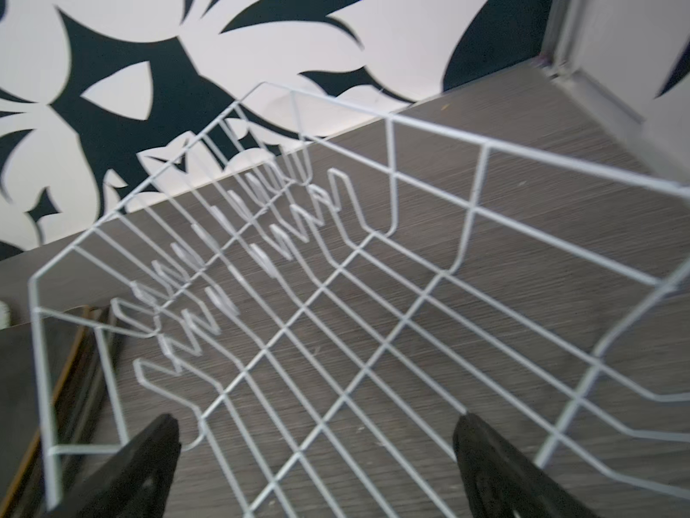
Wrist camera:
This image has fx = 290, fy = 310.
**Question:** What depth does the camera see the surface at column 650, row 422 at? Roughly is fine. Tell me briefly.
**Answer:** That's 0.19 meters.

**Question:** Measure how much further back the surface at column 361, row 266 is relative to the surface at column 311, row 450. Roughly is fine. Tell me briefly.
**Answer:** Around 0.08 meters deeper.

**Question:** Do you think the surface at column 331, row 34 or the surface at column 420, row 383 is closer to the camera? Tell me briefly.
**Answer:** The surface at column 420, row 383 is closer.

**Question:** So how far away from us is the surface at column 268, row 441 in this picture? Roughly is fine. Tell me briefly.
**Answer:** Depth: 0.24 meters.

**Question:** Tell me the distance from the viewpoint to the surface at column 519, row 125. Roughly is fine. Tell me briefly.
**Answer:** Somewhere near 0.36 meters.

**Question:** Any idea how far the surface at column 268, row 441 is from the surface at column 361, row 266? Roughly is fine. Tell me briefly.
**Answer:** Straight line: 0.17 meters.

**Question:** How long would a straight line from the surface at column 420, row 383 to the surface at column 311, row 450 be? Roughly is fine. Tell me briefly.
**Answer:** Close to 0.10 meters.

